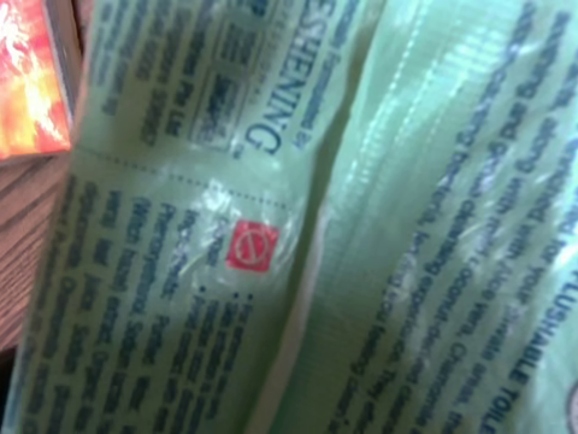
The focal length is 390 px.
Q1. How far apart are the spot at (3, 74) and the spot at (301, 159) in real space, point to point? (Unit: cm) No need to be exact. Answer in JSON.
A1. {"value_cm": 10}

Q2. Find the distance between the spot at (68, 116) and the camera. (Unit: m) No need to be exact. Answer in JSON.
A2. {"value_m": 0.11}

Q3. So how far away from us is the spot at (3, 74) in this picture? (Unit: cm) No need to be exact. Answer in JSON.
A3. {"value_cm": 10}

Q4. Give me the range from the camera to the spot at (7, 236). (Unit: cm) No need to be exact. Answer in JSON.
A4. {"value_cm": 14}

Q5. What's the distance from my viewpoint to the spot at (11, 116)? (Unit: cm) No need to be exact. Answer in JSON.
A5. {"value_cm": 10}

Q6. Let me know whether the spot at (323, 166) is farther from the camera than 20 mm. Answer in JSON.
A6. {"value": true}

